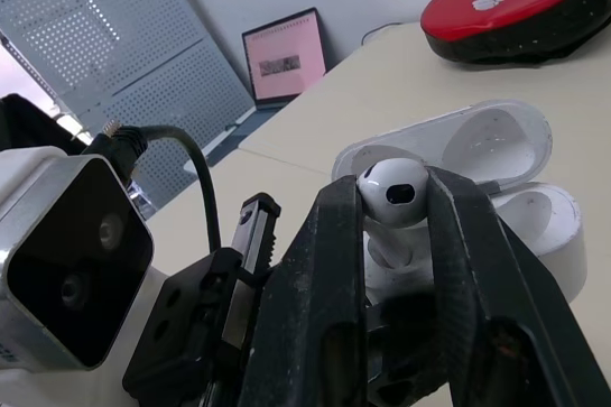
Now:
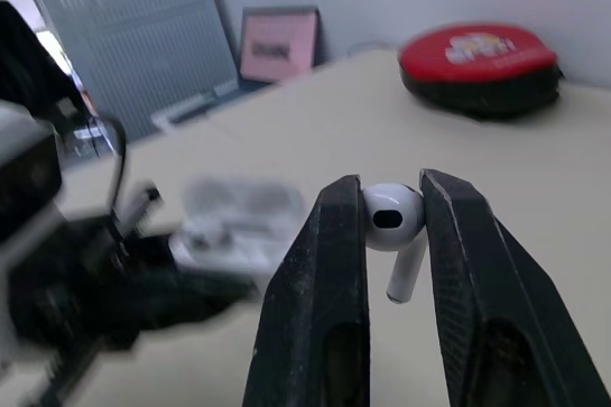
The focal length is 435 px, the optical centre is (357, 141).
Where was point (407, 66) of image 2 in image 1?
[433, 31]
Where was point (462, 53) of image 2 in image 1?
out of view
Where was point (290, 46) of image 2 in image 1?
[299, 55]
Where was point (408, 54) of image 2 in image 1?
[431, 18]
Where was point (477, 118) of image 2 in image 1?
[530, 62]
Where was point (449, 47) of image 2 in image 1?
out of view
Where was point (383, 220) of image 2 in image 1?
on the gripper
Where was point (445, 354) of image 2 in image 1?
on the gripper
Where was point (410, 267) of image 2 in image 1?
on the gripper
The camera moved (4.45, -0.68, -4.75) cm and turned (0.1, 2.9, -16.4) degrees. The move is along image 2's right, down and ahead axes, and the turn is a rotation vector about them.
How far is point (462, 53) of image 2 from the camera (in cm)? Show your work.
In image 1: out of view, so can't triangulate
Depth by eye ~ 66.4 cm
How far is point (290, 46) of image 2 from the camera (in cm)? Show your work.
In image 1: (299, 55)
Lens distortion: small
Corrected for the turn = (299, 55) rotated by (-0.1, -2.9, 16.4) degrees = (304, 39)
Disparity in x = 304 - 290 = 14 px
Pixels from centre = 304 - 357 = -53 px
Depth = (focal length * move right - pixels from centre * move ahead) / disparity = (435 * 4.45 - (-53) * (-4.75)) / 14 = (1935.75 - 251.75) / 14 = 1684 / 14 = 120.3 cm
